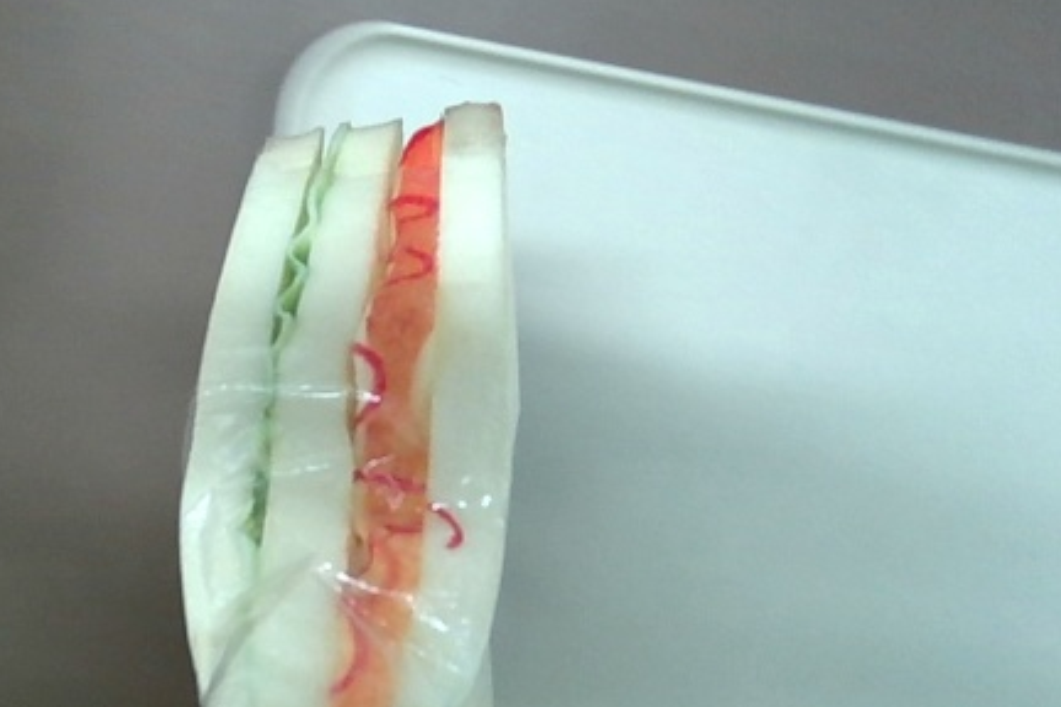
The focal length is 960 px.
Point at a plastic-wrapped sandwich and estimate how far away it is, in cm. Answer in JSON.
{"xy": [357, 398], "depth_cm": 14.2}
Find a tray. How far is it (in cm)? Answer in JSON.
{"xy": [848, 551], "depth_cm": 36.4}
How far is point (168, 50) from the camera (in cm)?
32.2
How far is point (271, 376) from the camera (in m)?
0.145
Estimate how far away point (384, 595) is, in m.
0.128
